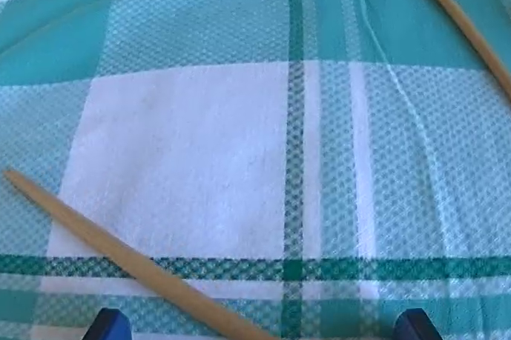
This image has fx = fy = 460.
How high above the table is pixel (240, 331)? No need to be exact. Its height is 0 mm.
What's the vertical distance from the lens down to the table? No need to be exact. It's 126 mm up.
